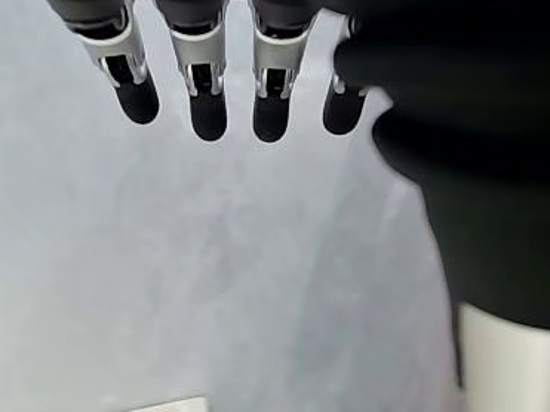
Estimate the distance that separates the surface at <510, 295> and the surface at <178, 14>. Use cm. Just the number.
9.4
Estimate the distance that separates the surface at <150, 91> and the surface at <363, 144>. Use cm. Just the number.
15.5
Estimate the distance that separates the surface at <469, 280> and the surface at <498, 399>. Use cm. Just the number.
1.9
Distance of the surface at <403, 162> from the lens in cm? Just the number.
6.5
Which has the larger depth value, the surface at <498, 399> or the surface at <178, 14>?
surface at <178, 14>
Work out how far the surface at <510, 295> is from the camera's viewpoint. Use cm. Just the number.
6.2
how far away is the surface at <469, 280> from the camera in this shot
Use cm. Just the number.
6.6
